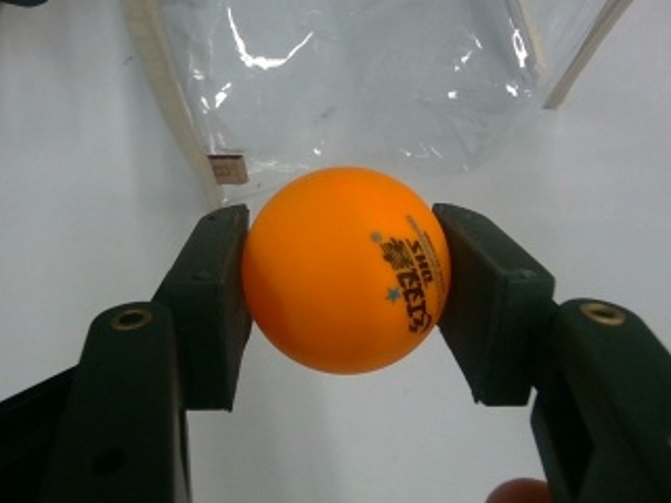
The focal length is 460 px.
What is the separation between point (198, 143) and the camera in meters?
0.202

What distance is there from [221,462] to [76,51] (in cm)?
28.1

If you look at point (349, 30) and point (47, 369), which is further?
point (349, 30)

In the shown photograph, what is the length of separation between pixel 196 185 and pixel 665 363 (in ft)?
0.841

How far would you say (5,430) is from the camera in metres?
0.061

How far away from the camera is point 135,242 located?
268mm

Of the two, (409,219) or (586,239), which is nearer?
(409,219)

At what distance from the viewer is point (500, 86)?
0.295 metres

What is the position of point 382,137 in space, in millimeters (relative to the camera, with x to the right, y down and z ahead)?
(29, -71, 286)

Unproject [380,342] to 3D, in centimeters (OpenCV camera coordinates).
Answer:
(0.8, 1.7, 8.7)

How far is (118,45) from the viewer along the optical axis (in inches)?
11.73

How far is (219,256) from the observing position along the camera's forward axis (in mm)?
83

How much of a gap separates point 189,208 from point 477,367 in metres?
0.226

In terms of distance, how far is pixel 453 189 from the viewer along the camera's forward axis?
280 mm

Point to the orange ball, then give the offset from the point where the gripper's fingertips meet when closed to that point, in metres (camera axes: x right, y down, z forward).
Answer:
(344, 269), offset (0.000, -0.005, -0.028)

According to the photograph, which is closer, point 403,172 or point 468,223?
point 468,223

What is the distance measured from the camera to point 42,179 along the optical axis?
277 mm

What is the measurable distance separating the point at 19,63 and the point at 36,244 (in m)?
0.130
